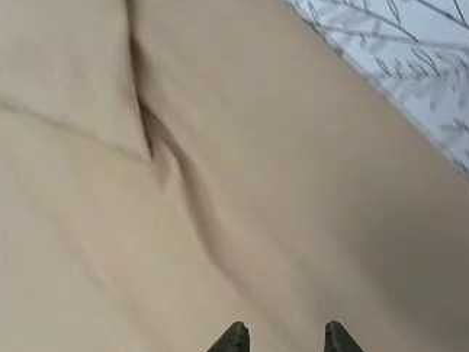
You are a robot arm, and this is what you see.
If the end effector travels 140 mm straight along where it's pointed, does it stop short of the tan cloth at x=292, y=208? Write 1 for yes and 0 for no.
0
